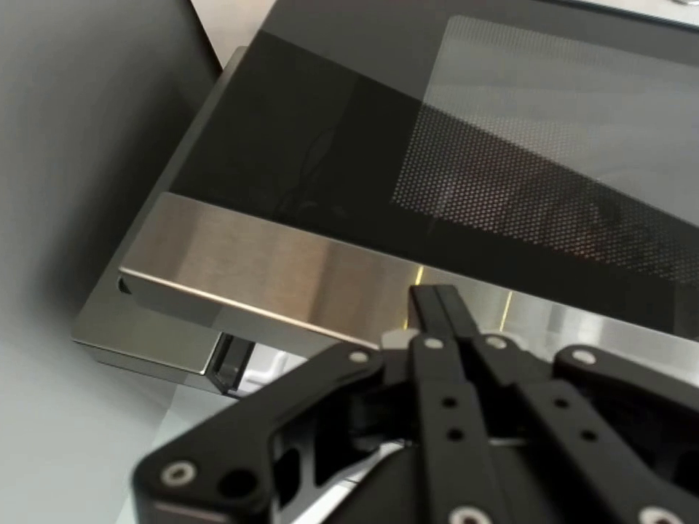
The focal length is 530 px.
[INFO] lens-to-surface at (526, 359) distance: 12.3 cm
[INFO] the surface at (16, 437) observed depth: 37.8 cm
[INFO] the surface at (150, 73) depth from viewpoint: 43.8 cm
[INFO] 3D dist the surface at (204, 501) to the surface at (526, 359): 7.7 cm
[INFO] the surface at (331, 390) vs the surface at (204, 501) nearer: The surface at (204, 501)
